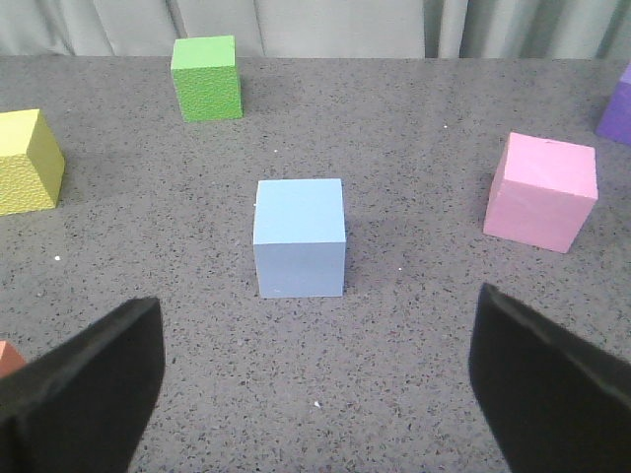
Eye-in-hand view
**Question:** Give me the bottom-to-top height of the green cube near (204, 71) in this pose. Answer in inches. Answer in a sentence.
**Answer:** As it sits, the green cube near (204, 71) is 2.4 inches tall.

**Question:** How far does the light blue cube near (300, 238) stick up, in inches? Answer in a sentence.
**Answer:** As it sits, the light blue cube near (300, 238) is 2.4 inches tall.

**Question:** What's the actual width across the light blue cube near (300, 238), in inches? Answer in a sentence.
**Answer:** From the image, the width of the light blue cube near (300, 238) is estimated at 2.3 inches.

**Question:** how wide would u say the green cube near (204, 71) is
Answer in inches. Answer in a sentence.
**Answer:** A grasp on the green cube near (204, 71) requires a jaw opening of about 2.4 inches.

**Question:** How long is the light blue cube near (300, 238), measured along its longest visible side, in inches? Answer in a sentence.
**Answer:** Judging from the image, the light blue cube near (300, 238) is about 3.3 inches long.

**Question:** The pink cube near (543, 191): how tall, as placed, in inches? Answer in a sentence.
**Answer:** In this pose, the height of the pink cube near (543, 191) is 2.4 inches.

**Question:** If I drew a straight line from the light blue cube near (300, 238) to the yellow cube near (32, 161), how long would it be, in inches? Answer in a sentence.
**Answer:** The estimated distance from the yellow cube near (32, 161) to the light blue cube near (300, 238) is 9.2 inches.

